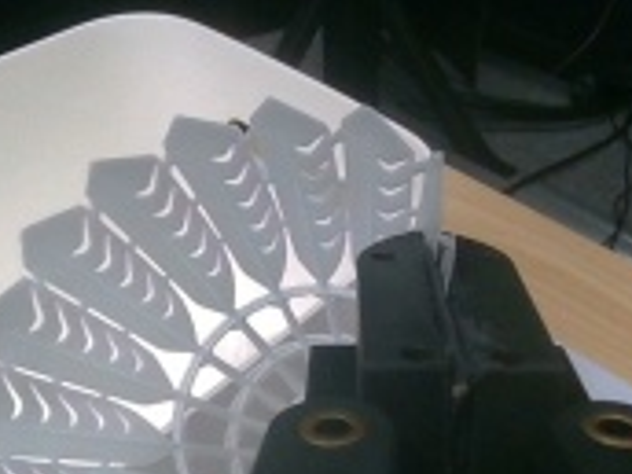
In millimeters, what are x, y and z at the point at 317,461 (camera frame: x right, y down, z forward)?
(0, 20, 70)

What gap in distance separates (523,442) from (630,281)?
15.91 inches

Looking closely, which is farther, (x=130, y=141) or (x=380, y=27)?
(x=380, y=27)

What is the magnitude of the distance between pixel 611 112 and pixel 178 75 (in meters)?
1.490

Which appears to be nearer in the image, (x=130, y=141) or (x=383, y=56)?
(x=130, y=141)

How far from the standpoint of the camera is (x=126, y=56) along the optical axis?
35.1 centimetres

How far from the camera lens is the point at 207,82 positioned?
347 millimetres

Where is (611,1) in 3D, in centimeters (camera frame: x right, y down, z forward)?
(51.4, -40.8, 137.6)

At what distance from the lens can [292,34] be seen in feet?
5.021

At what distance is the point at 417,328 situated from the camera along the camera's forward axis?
0.292ft

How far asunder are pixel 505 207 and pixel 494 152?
3.640ft

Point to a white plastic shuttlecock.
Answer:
(178,317)

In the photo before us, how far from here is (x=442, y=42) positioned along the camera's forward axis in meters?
1.535

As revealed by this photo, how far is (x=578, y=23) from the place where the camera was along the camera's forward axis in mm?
1440

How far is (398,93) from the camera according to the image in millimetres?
1639

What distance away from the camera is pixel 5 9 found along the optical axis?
1198 mm
